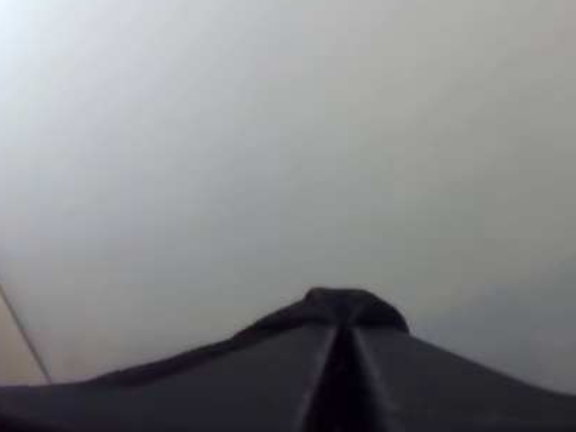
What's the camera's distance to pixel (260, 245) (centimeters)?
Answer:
about 80.7 centimeters
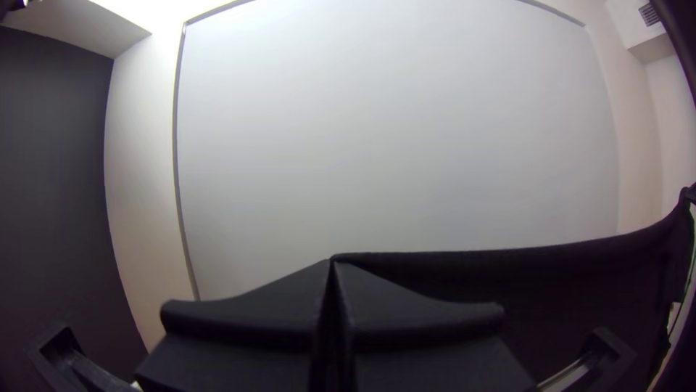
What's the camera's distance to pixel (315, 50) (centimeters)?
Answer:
about 67.3 centimeters
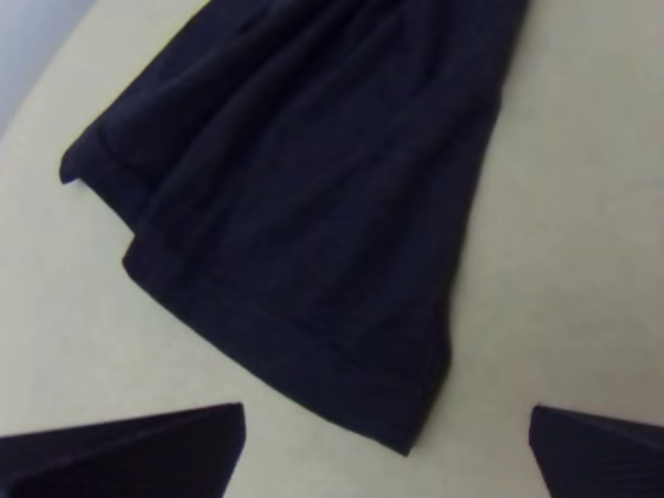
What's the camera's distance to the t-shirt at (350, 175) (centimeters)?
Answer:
about 22.0 centimeters
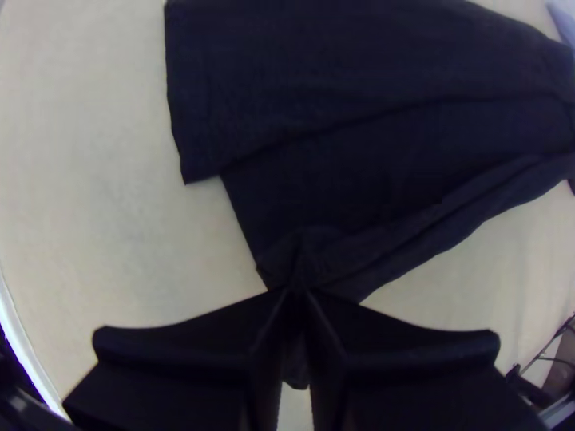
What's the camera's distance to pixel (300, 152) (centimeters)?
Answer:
about 19.5 centimeters
